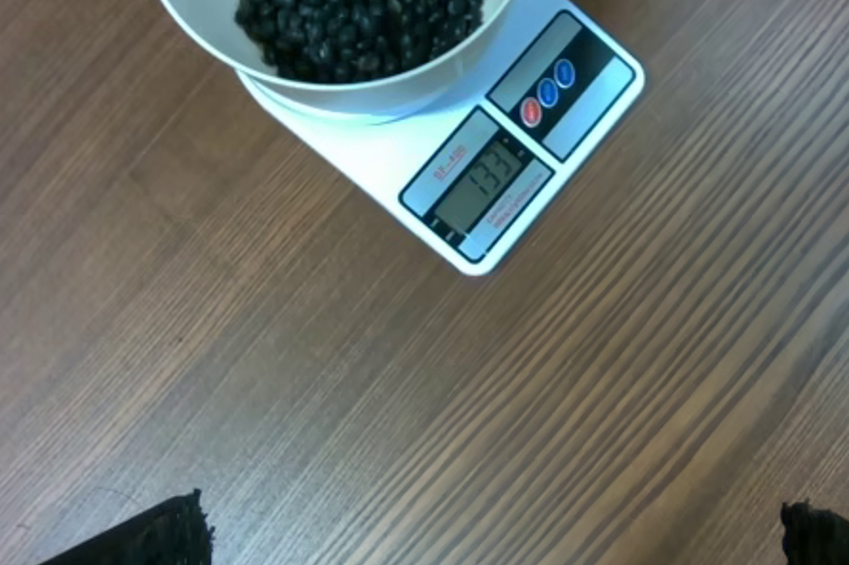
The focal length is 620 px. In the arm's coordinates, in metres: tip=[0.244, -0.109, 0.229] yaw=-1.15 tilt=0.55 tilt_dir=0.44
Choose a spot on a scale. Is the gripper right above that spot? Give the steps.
Scale: pixel (467, 164)
Spot straight below the gripper: (512, 421)
Error right in the picture ~ -0.025 m
Error up in the picture ~ 0.135 m
Picture right, in the arm's axes = (cos(yaw), sin(yaw)) = (cos(-1.15), sin(-1.15)) = (0.408, -0.913)
Picture up, in the arm's axes = (-sin(yaw), cos(yaw)) = (0.913, 0.408)
Move = error right * picture right + error up * picture up = -0.025 * (0.408, -0.913) + 0.135 * (0.913, 0.408) = (0.113, 0.078) m
New position = tip + move = (0.244, -0.109) + (0.113, 0.078) = (0.357, -0.031) m
Length of the move = sqrt(0.113**2 + 0.078**2) = 0.137 m
Lined up (within 0.02 m)? 0.137 >= 0.02, so no
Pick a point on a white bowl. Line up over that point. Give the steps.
White bowl: pixel (429, 78)
Spot straight below the gripper: (512, 421)
Error right in the picture ~ -0.037 m
Error up in the picture ~ 0.150 m
Picture right, in the arm's axes = (cos(yaw), sin(yaw)) = (cos(-1.15), sin(-1.15)) = (0.408, -0.913)
Picture up, in the arm's axes = (-sin(yaw), cos(yaw)) = (0.913, 0.408)
Move = error right * picture right + error up * picture up = -0.037 * (0.408, -0.913) + 0.150 * (0.913, 0.408) = (0.122, 0.095) m
New position = tip + move = (0.244, -0.109) + (0.122, 0.095) = (0.366, -0.014) m
Length of the move = sqrt(0.122**2 + 0.095**2) = 0.155 m
Lined up before the move (within 0.02 m)? 0.155 >= 0.02, so no
